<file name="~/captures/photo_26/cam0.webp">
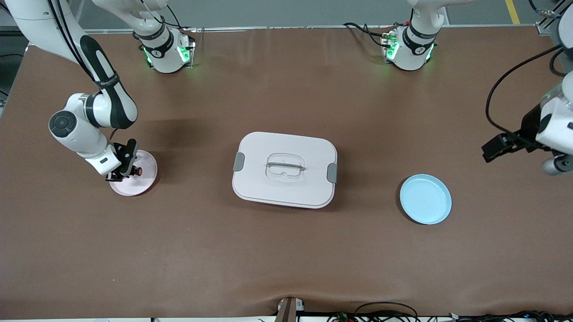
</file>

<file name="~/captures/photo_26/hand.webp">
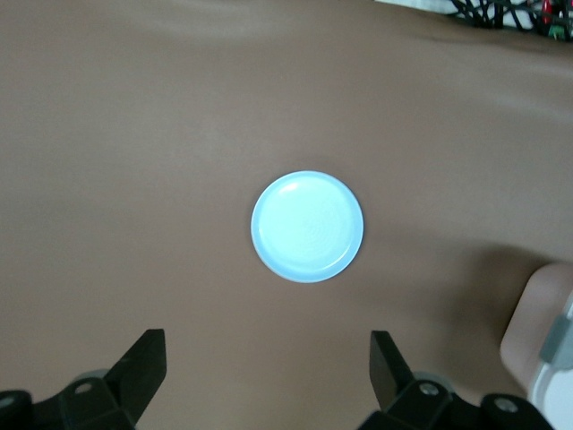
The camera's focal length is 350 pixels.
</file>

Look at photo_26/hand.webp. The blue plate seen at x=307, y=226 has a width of nineteen centimetres.
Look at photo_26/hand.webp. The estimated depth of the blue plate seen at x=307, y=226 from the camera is fifty-nine centimetres.
